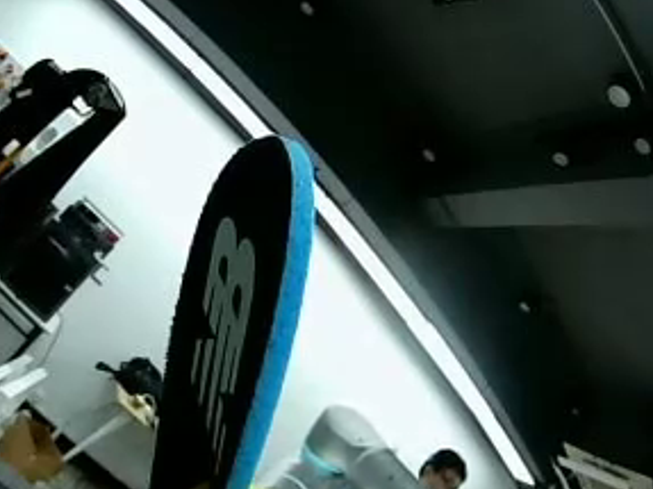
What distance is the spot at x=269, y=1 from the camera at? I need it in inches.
around 118 in
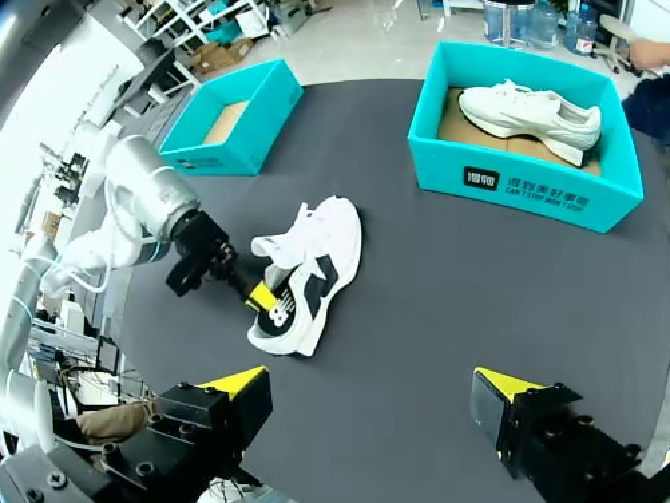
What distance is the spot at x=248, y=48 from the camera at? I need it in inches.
around 112 in
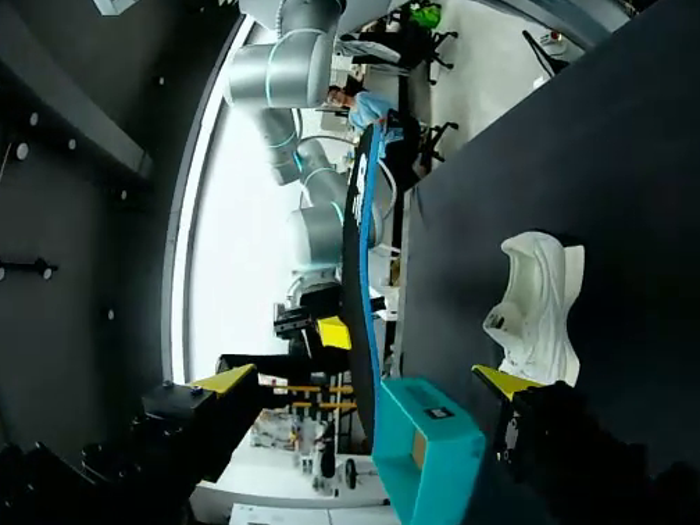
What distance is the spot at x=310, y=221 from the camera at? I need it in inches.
around 19 in
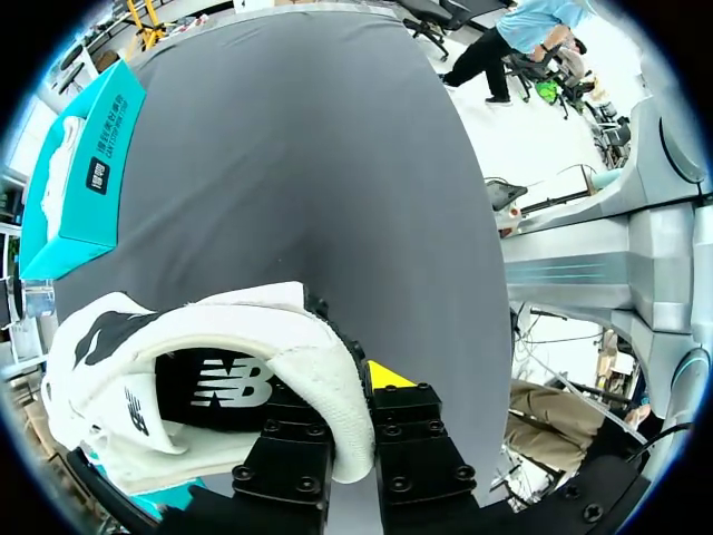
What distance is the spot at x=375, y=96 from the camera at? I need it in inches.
around 13 in
